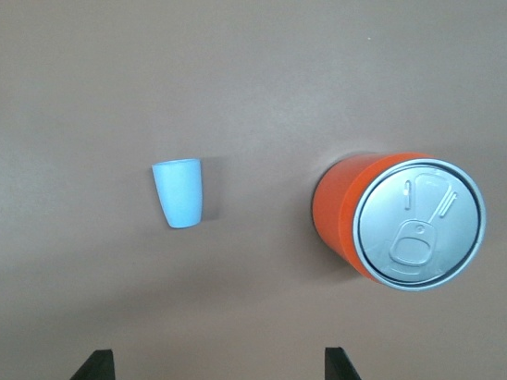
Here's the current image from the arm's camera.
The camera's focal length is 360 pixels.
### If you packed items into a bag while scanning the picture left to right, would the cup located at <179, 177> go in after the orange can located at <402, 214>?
no

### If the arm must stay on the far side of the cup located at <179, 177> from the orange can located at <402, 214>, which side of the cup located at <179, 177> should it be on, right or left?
left

